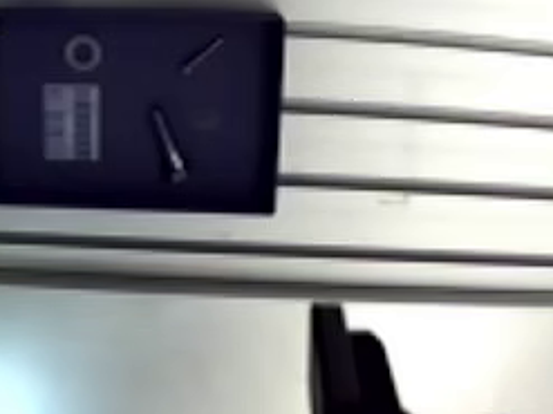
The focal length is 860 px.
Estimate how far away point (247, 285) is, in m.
0.593
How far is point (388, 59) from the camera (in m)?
0.542
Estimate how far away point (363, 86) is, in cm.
54.8
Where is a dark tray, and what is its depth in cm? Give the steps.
Location: (75, 77)
Edge pixels: (117, 10), (117, 207)
Size in pixels = 207 − 10 = 197 px
Actual size ≈ 12.9 cm
Depth = focal length × actual size / size in pixels = 860 × 12.9 / 197 = 56.3 cm
